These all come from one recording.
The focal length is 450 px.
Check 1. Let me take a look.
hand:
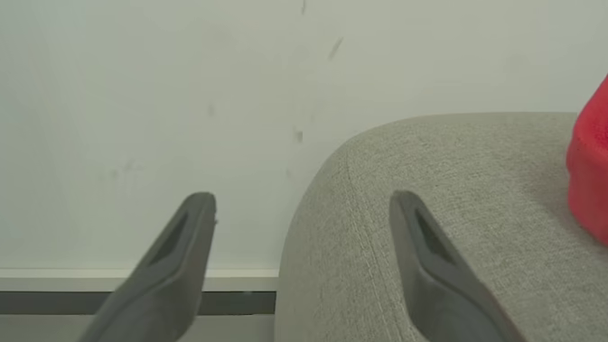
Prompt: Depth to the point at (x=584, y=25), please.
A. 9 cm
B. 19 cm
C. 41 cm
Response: C.

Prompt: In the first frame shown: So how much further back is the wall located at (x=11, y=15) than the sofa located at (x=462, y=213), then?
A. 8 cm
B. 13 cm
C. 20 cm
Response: C.

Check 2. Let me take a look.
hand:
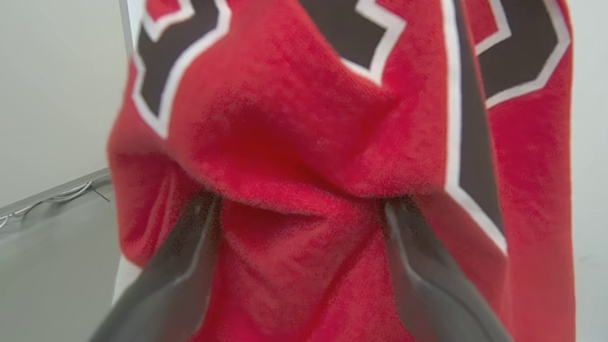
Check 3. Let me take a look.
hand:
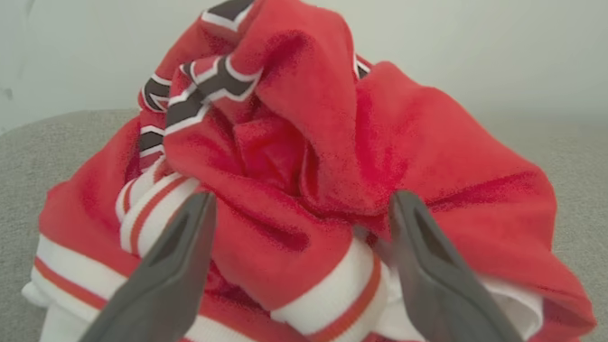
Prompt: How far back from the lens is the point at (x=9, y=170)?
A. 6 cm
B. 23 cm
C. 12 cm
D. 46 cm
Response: B.

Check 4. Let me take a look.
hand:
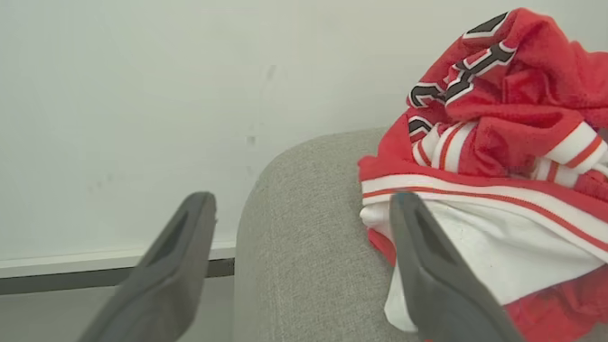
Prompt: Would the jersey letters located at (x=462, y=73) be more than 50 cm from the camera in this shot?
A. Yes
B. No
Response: B.

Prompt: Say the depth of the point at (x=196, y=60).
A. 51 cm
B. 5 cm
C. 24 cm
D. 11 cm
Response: A.

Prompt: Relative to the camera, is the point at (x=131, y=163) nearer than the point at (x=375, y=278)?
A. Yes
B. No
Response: B.

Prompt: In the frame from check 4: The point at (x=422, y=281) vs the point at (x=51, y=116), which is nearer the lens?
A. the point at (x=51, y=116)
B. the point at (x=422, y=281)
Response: B.

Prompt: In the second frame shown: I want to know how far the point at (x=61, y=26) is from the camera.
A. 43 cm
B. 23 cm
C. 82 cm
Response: C.

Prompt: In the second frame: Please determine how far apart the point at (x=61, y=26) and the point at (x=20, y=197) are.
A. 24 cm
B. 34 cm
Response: B.

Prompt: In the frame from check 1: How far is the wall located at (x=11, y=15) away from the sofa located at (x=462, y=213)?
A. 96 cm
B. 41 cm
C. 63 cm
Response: B.

